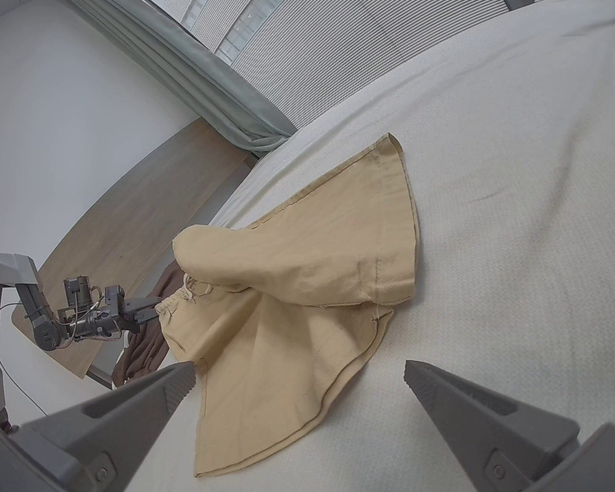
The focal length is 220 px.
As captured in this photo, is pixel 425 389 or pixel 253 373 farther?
pixel 253 373

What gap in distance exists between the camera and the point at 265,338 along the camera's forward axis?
171mm

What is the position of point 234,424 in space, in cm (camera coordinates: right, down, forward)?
(-5.7, 14.2, 14.3)

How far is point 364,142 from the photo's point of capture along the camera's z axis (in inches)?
13.42

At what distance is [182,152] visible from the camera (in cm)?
106.4

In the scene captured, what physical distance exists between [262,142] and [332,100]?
1.487 feet

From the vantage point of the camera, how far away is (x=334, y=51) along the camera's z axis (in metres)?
0.881

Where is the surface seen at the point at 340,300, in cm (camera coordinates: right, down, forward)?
(1.9, 3.1, 12.6)

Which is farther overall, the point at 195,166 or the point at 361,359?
the point at 195,166

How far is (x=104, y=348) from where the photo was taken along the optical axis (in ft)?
2.077

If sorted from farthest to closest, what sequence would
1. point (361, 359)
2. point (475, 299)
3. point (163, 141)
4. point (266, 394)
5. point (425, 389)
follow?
point (163, 141) > point (266, 394) > point (361, 359) > point (475, 299) > point (425, 389)

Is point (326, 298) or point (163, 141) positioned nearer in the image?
point (326, 298)

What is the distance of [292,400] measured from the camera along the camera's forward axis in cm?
12.7

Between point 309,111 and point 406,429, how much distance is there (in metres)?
1.368

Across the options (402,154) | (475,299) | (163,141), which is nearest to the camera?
(475,299)

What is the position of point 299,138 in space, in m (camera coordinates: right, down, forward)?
(-0.031, -0.459, 0.911)

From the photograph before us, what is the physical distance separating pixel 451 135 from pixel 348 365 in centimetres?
23.3

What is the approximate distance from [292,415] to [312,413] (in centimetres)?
1.7

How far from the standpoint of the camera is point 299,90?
108.1cm

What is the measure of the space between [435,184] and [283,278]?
0.143 m

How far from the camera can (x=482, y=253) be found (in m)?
0.106

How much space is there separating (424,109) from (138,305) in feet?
1.993

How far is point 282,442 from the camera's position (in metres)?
0.111
